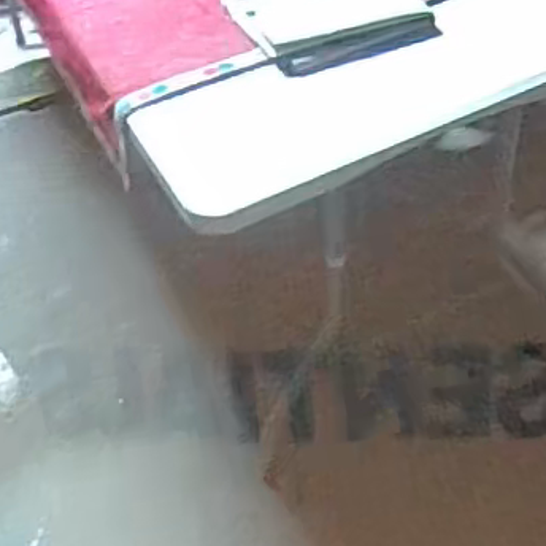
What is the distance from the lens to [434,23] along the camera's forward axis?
1.258 meters

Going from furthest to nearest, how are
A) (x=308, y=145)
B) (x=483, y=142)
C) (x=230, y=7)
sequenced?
1. (x=483, y=142)
2. (x=230, y=7)
3. (x=308, y=145)

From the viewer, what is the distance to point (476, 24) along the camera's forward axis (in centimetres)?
125.1

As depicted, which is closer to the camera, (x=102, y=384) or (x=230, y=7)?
(x=230, y=7)

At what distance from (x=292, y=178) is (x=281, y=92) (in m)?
0.171

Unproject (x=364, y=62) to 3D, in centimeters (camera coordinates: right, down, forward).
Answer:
(12.3, -28.3, 123.3)

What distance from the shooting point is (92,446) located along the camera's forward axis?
162.2 cm

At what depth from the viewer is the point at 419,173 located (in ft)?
5.379

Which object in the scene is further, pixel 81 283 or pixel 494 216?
pixel 81 283

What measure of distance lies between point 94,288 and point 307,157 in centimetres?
86.5

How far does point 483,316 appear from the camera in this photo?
166.1 cm

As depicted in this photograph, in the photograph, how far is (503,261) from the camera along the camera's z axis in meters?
1.651

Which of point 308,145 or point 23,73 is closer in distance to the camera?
point 308,145

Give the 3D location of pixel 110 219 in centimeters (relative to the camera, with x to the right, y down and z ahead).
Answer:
(-34.6, -11.5, 197.6)

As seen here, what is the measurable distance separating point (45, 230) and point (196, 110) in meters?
0.923

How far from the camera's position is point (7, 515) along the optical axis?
5.175ft

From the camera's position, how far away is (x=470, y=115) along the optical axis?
113.7 centimetres

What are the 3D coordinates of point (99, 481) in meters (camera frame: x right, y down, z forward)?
(-0.285, 0.338, 1.572)

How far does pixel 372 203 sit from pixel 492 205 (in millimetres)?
212

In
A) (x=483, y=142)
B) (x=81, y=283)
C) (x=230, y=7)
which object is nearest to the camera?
(x=230, y=7)

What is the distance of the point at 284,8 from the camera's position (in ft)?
4.184

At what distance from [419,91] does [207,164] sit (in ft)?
0.972

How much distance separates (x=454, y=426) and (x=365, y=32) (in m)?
0.882
